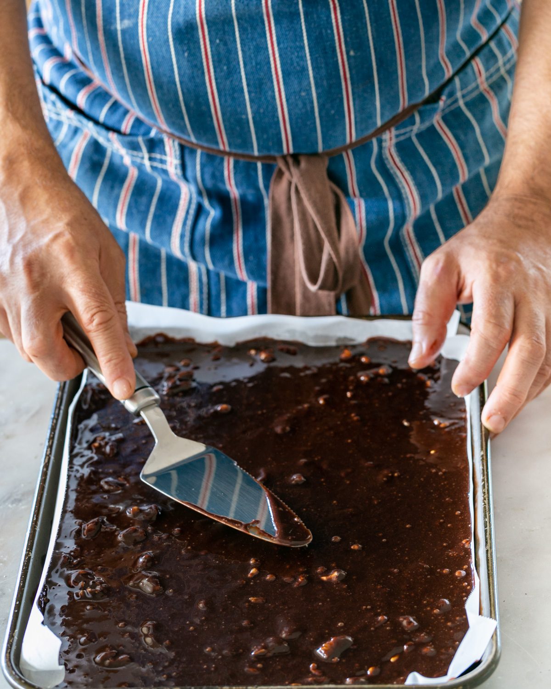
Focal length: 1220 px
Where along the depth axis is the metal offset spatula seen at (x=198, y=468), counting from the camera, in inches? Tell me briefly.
The metal offset spatula seen at (x=198, y=468) lies at roughly 31.9in from the camera.
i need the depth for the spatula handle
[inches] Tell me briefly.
In this image, the depth of the spatula handle is roughly 32.8in.
